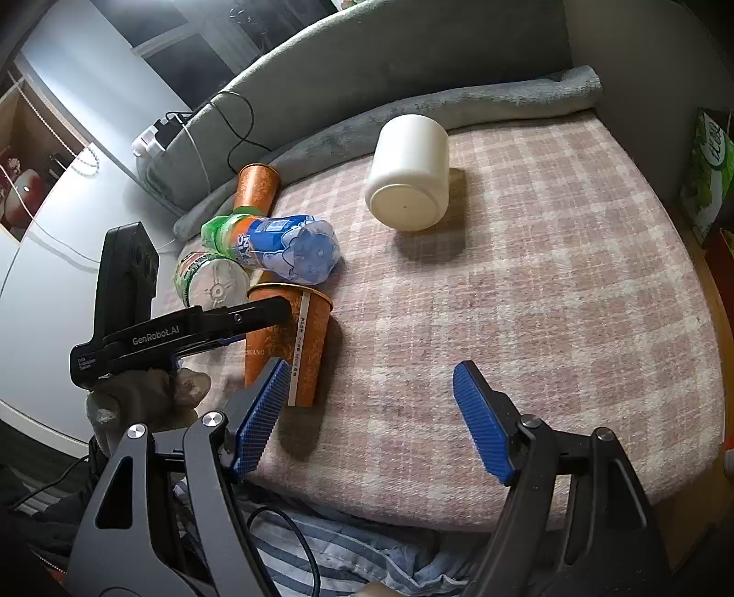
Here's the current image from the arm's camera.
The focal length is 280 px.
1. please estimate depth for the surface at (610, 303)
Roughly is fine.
0.14 m
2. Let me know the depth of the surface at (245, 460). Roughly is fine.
0.06 m
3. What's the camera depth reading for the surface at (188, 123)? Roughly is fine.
0.39 m
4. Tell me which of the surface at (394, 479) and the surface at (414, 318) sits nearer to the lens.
the surface at (394, 479)
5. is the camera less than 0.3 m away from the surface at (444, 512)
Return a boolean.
true
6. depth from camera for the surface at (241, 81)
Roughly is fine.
0.31 m
